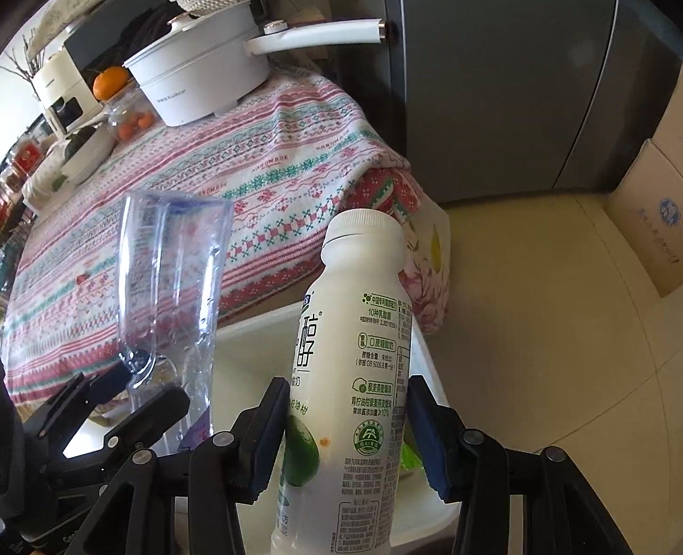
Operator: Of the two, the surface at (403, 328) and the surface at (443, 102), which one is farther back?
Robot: The surface at (443, 102) is further.
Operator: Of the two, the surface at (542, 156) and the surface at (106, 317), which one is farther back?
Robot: The surface at (542, 156) is further.
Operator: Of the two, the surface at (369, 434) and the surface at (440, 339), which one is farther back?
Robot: The surface at (440, 339) is further.
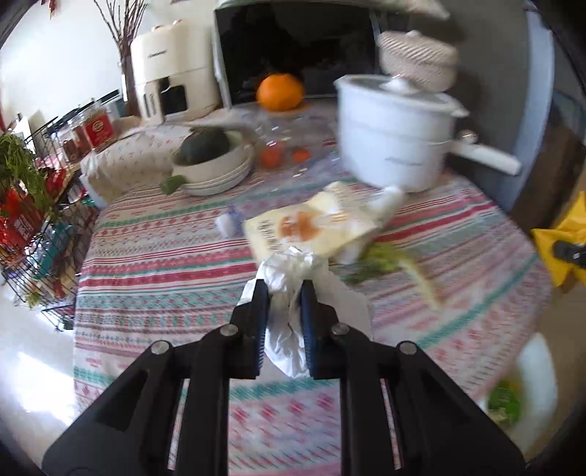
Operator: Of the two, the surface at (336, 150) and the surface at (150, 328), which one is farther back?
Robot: The surface at (336, 150) is further.
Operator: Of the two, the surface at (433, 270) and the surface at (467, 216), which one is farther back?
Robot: The surface at (467, 216) is further.
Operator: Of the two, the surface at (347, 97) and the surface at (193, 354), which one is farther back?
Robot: The surface at (347, 97) is further.
